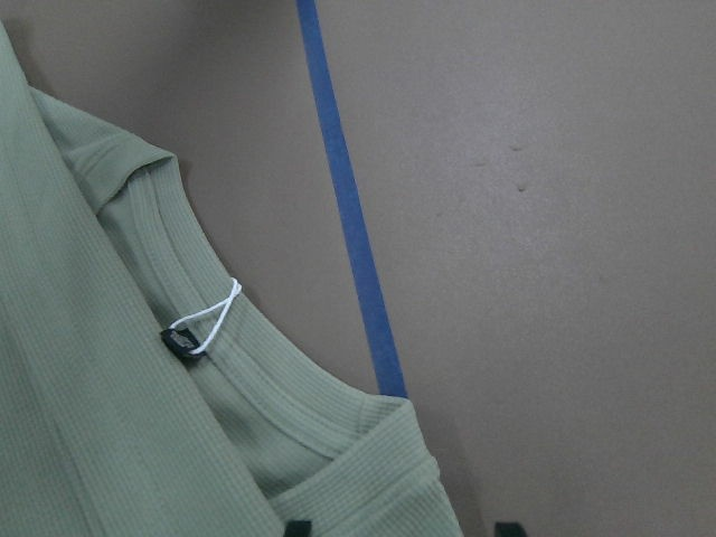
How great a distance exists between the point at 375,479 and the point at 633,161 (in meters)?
0.169

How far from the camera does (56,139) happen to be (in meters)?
0.268

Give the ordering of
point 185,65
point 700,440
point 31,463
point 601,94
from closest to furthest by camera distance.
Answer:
point 700,440
point 31,463
point 601,94
point 185,65

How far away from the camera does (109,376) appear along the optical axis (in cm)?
20.5

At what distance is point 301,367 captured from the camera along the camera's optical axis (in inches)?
7.91

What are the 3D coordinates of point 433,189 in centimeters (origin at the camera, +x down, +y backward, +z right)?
(-3.4, -22.8, 3.3)

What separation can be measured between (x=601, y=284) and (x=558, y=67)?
0.112m

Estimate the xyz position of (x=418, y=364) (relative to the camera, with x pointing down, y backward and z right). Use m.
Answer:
(0.037, -0.197, 0.023)

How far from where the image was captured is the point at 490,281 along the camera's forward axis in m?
0.207

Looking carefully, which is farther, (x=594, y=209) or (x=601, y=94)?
(x=601, y=94)

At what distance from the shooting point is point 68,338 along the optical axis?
8.53 inches

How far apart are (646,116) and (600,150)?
0.092 feet

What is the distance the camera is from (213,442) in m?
0.187

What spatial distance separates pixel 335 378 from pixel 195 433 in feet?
0.178

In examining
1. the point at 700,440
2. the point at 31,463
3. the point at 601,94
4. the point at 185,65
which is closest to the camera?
the point at 700,440

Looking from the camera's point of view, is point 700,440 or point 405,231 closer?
point 700,440

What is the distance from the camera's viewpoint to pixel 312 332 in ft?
0.679

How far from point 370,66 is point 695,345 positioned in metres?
0.189

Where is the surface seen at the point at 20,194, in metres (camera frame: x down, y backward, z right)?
(-0.035, -0.251, -0.165)

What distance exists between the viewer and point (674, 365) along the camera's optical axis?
0.186 meters

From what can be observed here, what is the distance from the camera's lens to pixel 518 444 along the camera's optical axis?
7.13 inches

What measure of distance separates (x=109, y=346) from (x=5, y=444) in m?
0.053

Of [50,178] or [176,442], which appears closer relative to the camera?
[176,442]
